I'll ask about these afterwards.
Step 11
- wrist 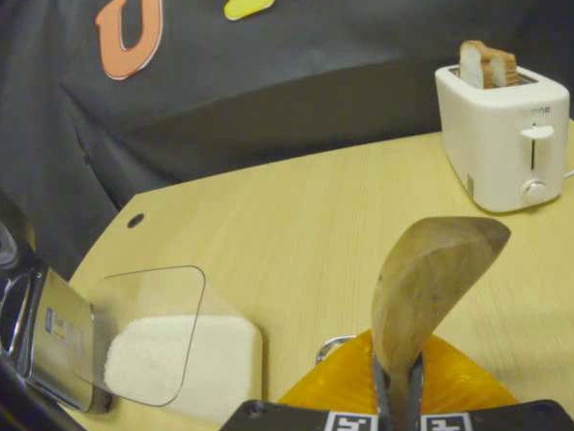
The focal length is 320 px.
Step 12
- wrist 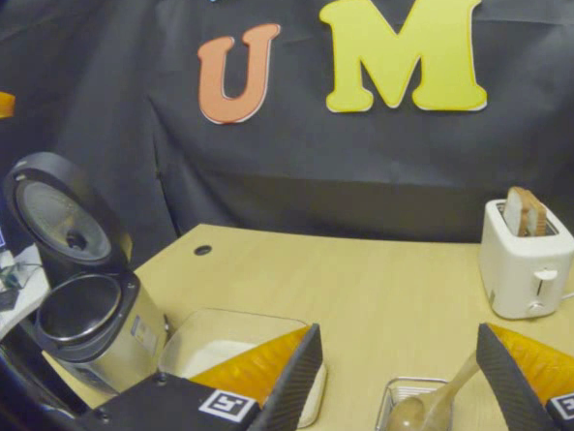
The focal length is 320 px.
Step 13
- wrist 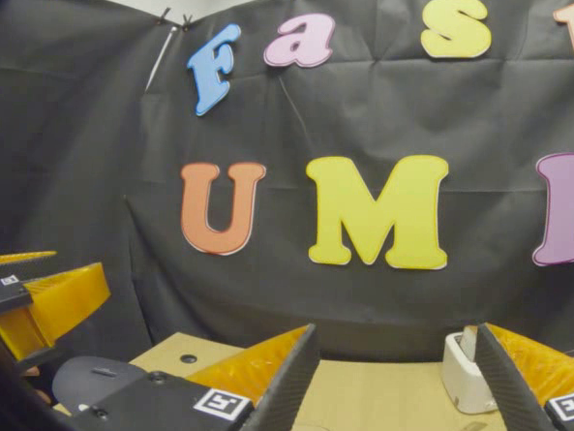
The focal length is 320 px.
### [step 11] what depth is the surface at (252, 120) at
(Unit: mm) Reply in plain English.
Roughly 629 millimetres from the viewpoint.

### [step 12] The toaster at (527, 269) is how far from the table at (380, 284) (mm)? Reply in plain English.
It's about 293 millimetres.

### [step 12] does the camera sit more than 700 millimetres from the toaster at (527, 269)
nope

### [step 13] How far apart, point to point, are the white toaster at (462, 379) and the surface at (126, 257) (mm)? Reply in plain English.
It comes to 1184 millimetres.

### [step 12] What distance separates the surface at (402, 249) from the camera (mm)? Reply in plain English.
Roughly 677 millimetres from the viewpoint.

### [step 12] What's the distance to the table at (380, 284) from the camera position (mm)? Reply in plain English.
Somewhere near 576 millimetres.

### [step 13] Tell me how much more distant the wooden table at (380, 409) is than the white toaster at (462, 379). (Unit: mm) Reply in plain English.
Around 95 millimetres, I think.

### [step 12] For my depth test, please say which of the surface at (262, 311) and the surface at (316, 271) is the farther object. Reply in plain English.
Looks like the surface at (316, 271).

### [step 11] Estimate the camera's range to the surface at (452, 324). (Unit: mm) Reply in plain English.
Estimated at 228 millimetres.

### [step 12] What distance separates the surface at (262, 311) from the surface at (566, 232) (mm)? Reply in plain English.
About 541 millimetres apart.

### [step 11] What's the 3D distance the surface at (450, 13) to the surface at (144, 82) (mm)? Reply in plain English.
~688 millimetres

